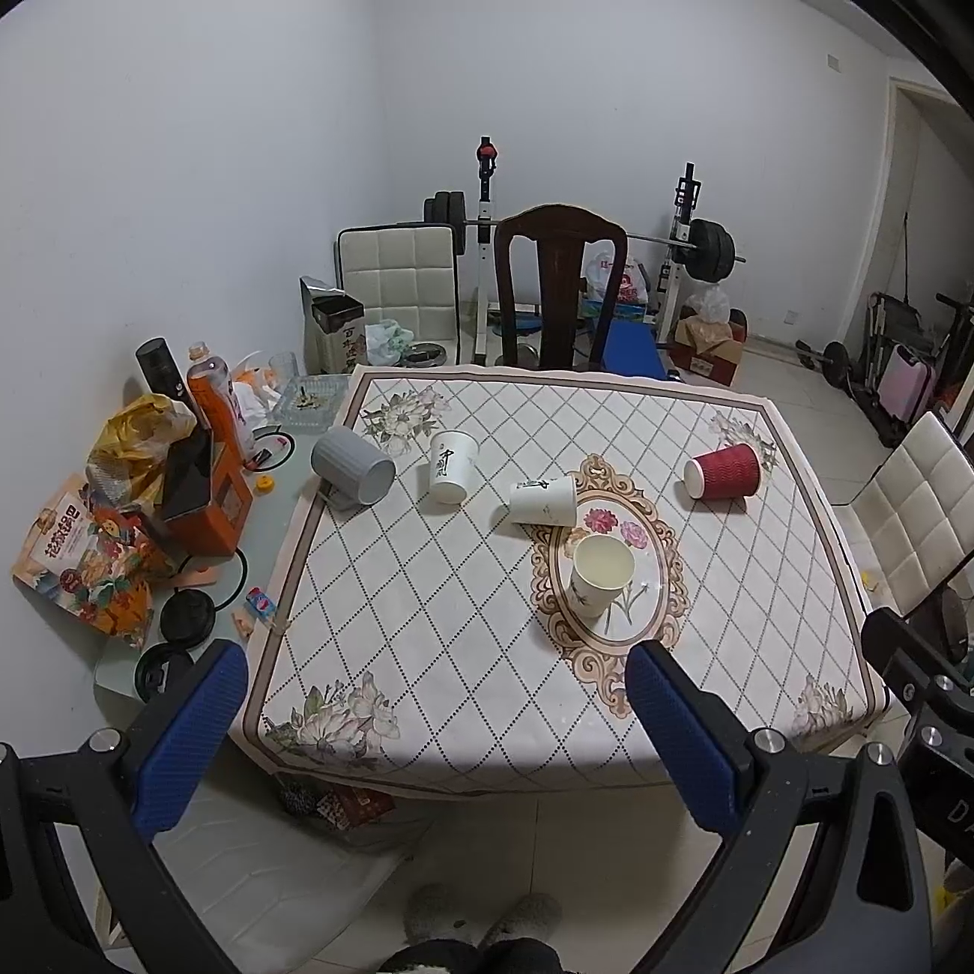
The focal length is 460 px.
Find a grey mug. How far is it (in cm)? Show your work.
Location: (352, 467)
Edges: (318, 437), (387, 493)
Apparent size = √((387 - 318)² + (493 - 437)²) = 89 px
Physical size ≈ 13.2 cm
Distance from the camera = focal length × physical size / apparent size = 460 × 13.2 / 89 = 68.2 cm
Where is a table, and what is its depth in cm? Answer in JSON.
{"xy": [431, 644], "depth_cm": 53.2}
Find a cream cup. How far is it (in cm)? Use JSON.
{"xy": [601, 573], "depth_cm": 48.4}
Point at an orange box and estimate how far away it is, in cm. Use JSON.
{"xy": [210, 494], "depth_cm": 53.5}
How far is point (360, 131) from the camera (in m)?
1.378
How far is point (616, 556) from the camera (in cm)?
49.4
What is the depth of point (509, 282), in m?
1.304
